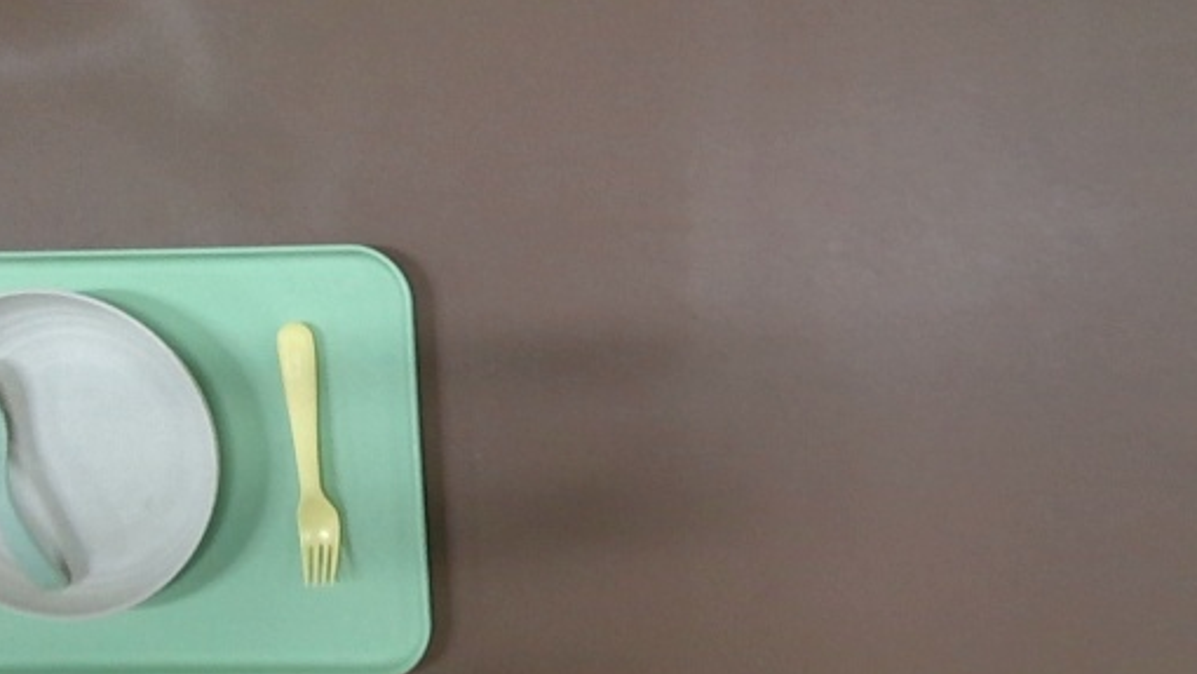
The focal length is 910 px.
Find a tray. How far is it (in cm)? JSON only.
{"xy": [240, 618], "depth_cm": 56.2}
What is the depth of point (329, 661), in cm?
56.4
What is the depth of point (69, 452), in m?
0.55
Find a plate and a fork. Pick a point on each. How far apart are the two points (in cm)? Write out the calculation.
Plate: at (109, 416), depth ≈ 54.7 cm
Fork: at (318, 517), depth ≈ 55.1 cm
Difference in the image plane ≈ 14.1 cm
Depth difference = 55.1 - 54.7 = 0.4 cm
Total distance = √(difference in the image plane² + depth difference²) = √(14.1² + 0.4²) = 14.1 cm
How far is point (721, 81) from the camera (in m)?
0.52
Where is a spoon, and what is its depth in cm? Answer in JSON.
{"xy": [26, 553], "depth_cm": 54.0}
